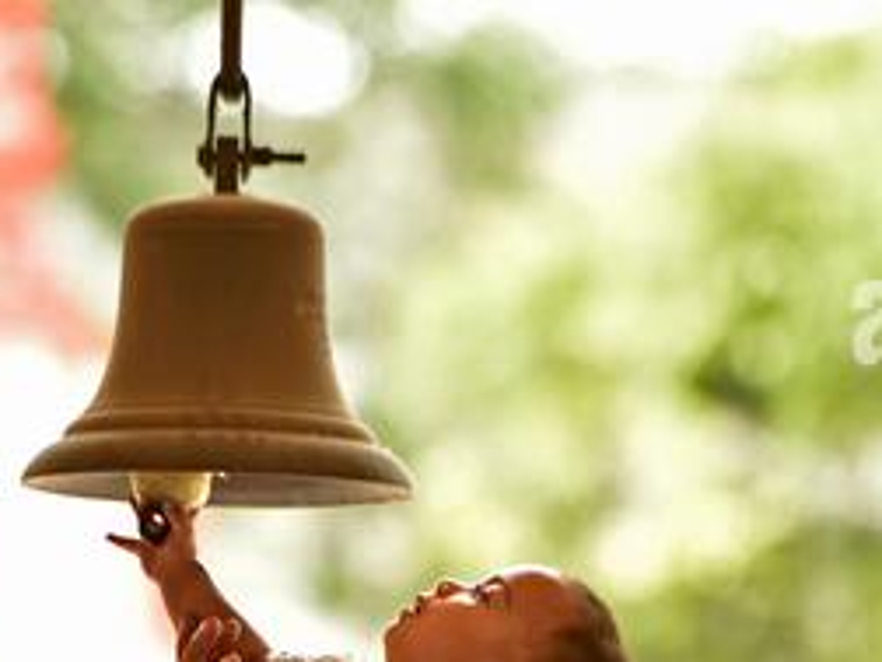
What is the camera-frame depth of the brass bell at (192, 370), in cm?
441.9
